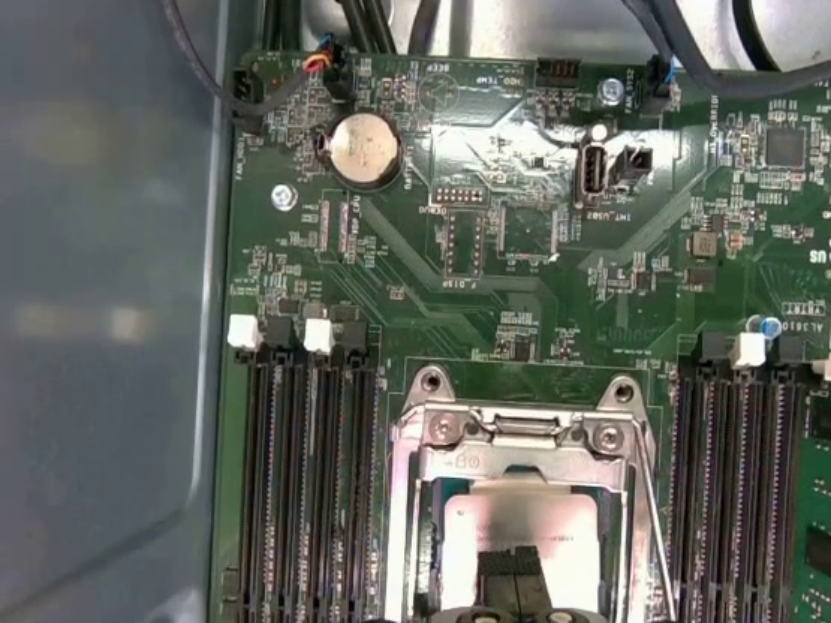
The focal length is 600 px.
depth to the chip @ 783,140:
0.172 meters
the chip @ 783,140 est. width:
0.011 meters
